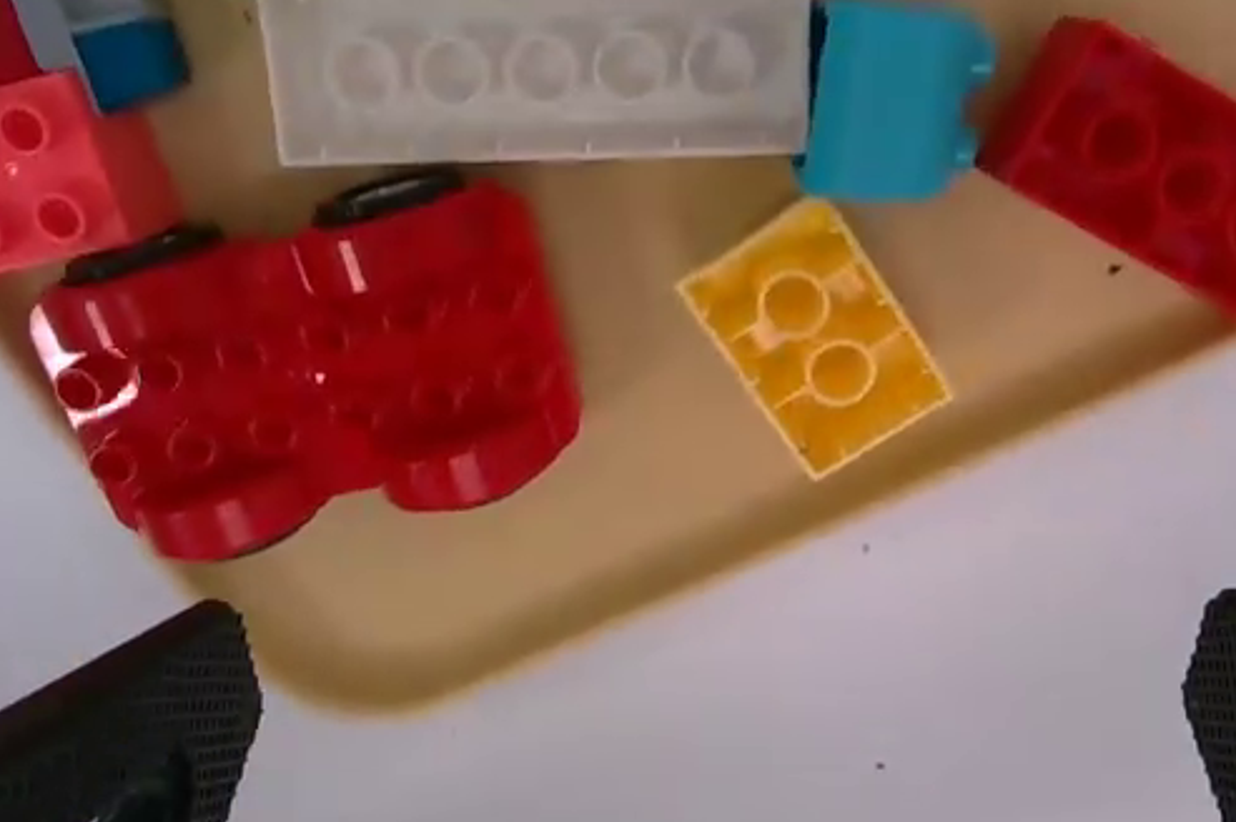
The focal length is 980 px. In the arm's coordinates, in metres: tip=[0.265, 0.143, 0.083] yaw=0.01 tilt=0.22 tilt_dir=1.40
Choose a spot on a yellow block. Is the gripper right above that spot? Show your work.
Yellow block: pixel (816, 339)
Where the gripper would land: (701, 330)
Offset right in the picture ≈ 0.021 m
Offset up in the picture ≈ 0.004 m
Picture right, in the arm's axes = (cos(yaw), sin(yaw)) = (cos(0.01), sin(0.01)) = (1.000, 0.010)
Picture up, in the arm's axes = (-sin(yaw), cos(yaw)) = (-0.010, 1.000)
Move = offset right · picture right + offset up · picture up = 0.021 · (1.000, 0.010) + 0.004 · (-0.010, 1.000) = (0.021, 0.004) m
Target = tip + move = (0.265, 0.143) + (0.021, 0.004) = (0.286, 0.147) m
Distance to move = √(0.021² + 0.004²) = 0.021 m
Lined up (within 0.02 m)? 0.021 ≥ 0.02, so no
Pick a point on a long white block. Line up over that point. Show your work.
Long white block: pixel (542, 68)
Where the gripper would land: (701, 330)
Offset right in the picture ≈ -0.029 m
Offset up in the picture ≈ 0.053 m
Picture right, in the arm's axes = (cos(yaw), sin(yaw)) = (cos(0.01), sin(0.01)) = (1.000, 0.010)
Picture up, in the arm's axes = (-sin(yaw), cos(yaw)) = (-0.010, 1.000)
Move = offset right · picture right + offset up · picture up = -0.029 · (1.000, 0.010) + 0.053 · (-0.010, 1.000) = (-0.030, 0.053) m
Target = tip + move = (0.265, 0.143) + (-0.030, 0.053) = (0.235, 0.196) m
Distance to move = √((-0.030)² + 0.053²) = 0.061 m
Lined up already (within 0.02 m)? 0.061 ≥ 0.02, so no
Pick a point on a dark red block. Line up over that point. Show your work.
Dark red block: pixel (1179, 171)
Where the gripper would land: (701, 330)
Offset right in the picture ≈ 0.086 m
Offset up in the picture ≈ 0.035 m
Picture right, in the arm's axes = (cos(yaw), sin(yaw)) = (cos(0.01), sin(0.01)) = (1.000, 0.010)
Picture up, in the arm's axes = (-sin(yaw), cos(yaw)) = (-0.010, 1.000)
Move = offset right · picture right + offset up · picture up = 0.086 · (1.000, 0.010) + 0.035 · (-0.010, 1.000) = (0.086, 0.036) m
Target = tip + move = (0.265, 0.143) + (0.086, 0.036) = (0.351, 0.179) m
Distance to move = √(0.086² + 0.036²) = 0.093 m
Lined up already (within 0.02 m)? 0.093 ≥ 0.02, so no
